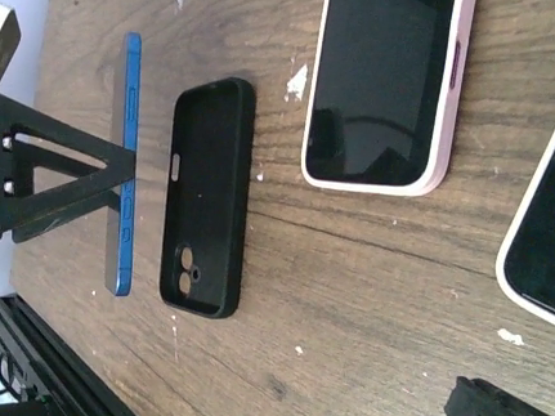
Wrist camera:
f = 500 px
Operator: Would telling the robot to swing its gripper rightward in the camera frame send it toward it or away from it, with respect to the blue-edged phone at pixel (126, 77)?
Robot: away from it
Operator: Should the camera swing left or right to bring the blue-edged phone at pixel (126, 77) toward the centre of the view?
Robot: left
